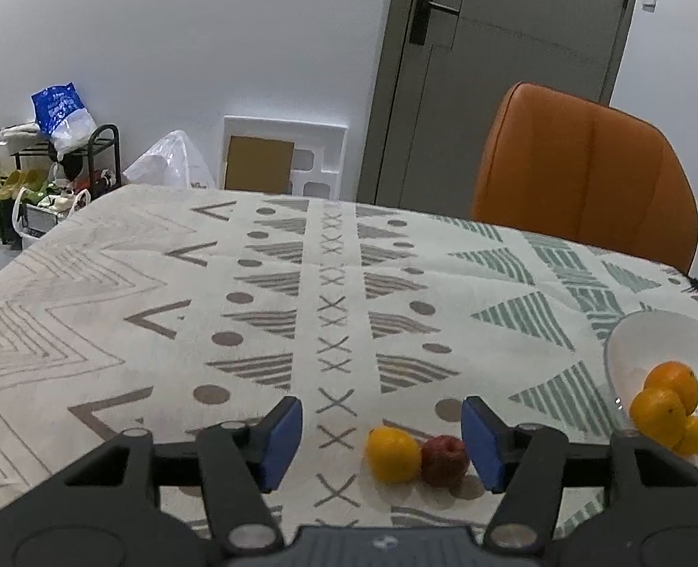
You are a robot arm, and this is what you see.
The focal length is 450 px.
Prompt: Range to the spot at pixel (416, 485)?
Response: Looks like 7.6 inches.

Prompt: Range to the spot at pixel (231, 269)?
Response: Looks like 12.8 inches.

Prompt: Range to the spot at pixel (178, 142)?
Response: Looks like 57.2 inches.

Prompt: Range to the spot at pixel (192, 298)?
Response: Looks like 11.3 inches.

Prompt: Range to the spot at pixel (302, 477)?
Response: Looks like 7.5 inches.

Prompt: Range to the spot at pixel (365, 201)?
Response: Looks like 67.7 inches.

